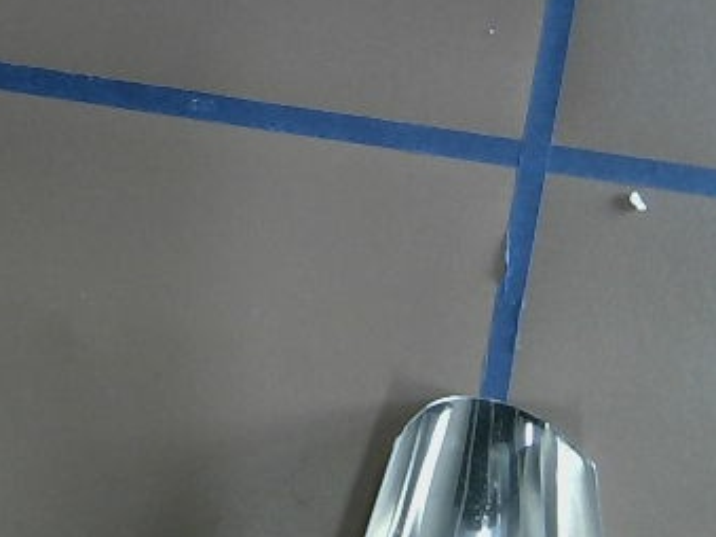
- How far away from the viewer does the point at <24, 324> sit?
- 34.9 cm
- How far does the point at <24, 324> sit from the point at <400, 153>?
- 15.0 cm
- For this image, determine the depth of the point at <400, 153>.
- 35.3 cm
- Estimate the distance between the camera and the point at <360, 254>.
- 35.5 cm
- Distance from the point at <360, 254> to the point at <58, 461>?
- 13.5 cm
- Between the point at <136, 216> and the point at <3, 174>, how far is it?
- 5.1 cm
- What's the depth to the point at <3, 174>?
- 34.4 cm
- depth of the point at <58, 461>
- 35.3 cm
